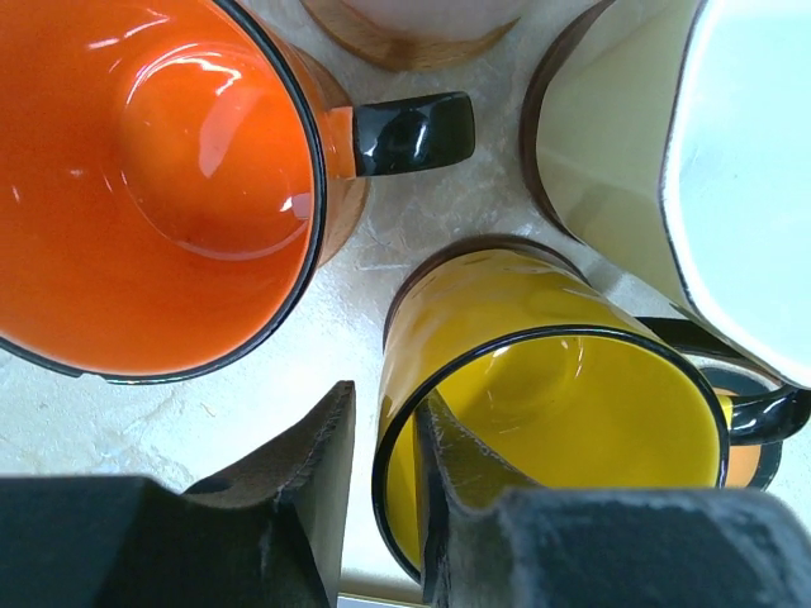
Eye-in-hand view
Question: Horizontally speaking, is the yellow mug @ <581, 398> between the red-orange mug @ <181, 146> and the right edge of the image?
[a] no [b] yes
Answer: b

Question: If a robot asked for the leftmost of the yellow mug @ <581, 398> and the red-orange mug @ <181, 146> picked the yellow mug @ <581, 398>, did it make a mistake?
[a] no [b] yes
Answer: b

